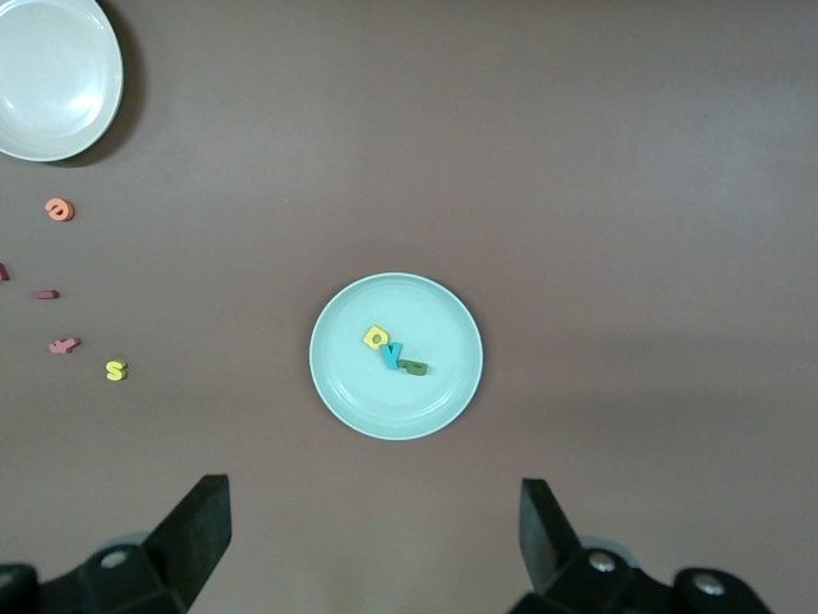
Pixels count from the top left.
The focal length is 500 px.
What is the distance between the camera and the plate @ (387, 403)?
Around 60.1 cm
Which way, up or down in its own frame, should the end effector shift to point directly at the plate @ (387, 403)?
Down
